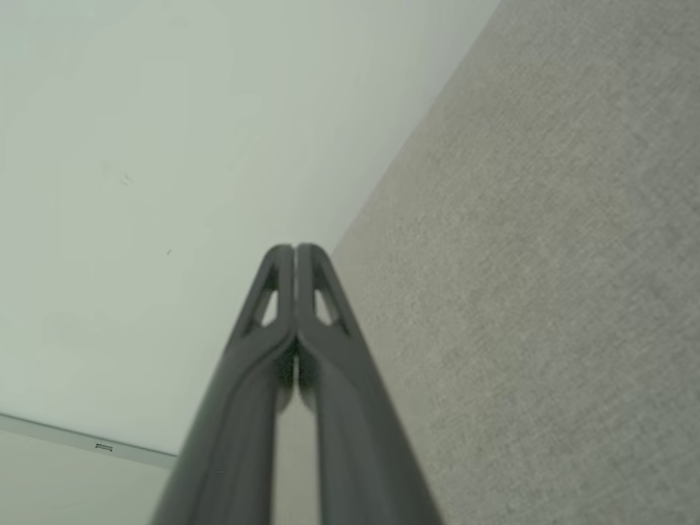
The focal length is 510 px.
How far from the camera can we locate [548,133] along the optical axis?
10.28 inches

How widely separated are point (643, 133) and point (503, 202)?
0.255 feet

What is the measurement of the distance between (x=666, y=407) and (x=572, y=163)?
4.42 inches

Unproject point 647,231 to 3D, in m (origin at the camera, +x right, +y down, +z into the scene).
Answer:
(0.107, -0.012, 0.194)

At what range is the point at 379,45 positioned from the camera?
0.56 metres

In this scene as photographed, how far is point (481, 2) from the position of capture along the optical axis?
540mm

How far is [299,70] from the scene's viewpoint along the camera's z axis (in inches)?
22.59

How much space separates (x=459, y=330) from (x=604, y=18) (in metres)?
0.17

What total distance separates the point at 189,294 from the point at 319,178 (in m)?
0.30

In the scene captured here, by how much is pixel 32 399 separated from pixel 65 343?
182 mm

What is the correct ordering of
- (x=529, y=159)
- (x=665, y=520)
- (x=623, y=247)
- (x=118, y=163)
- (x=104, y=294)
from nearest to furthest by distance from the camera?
1. (x=665, y=520)
2. (x=623, y=247)
3. (x=529, y=159)
4. (x=118, y=163)
5. (x=104, y=294)

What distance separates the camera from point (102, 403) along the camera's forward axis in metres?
0.96

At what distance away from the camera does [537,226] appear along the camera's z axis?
246 millimetres

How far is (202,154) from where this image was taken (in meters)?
0.64

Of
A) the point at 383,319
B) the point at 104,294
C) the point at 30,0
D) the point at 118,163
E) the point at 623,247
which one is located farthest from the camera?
the point at 104,294

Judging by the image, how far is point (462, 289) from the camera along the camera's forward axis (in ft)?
0.93

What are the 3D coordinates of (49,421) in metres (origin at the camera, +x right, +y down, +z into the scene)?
(-0.596, 0.318, 0.961)

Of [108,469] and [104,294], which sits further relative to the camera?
[108,469]

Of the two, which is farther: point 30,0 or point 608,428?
point 30,0

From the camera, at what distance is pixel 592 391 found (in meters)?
0.20

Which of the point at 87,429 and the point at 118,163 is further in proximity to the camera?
the point at 87,429

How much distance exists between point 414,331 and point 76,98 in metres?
0.51

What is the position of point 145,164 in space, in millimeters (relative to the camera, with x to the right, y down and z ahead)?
(-270, -129, 639)
